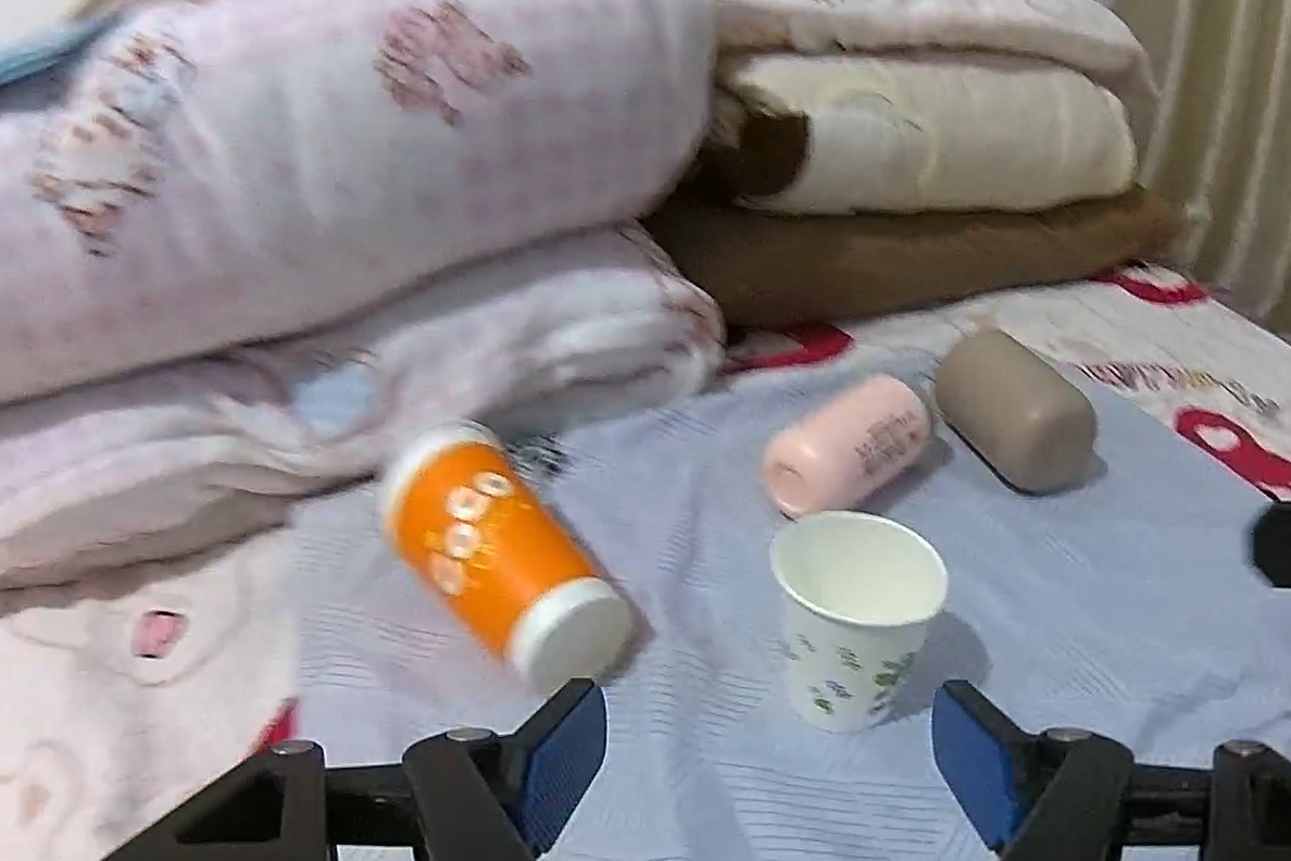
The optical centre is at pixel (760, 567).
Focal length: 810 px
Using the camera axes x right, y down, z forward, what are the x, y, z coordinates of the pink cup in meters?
(0.048, -0.034, 0.452)

